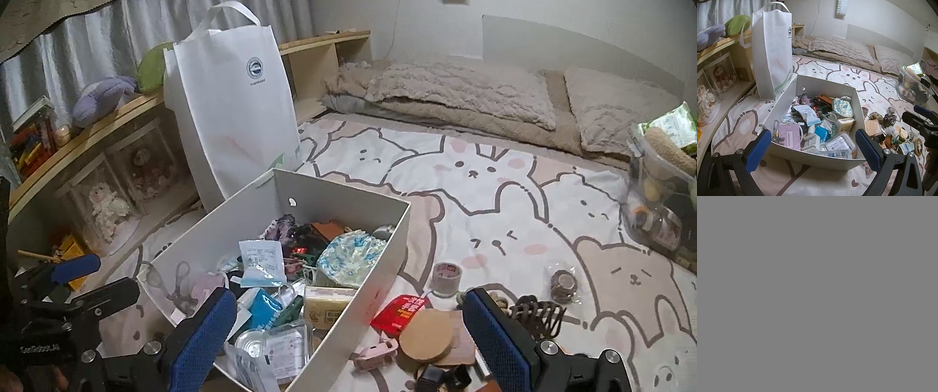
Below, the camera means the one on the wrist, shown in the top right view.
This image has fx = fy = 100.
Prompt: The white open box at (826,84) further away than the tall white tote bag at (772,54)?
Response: Yes.

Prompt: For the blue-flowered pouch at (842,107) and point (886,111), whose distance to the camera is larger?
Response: point (886,111)

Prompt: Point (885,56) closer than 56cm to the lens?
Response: No.

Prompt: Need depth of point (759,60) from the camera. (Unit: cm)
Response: 30.5

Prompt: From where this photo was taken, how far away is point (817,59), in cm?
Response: 90.2

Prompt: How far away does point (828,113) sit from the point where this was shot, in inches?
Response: 14.2

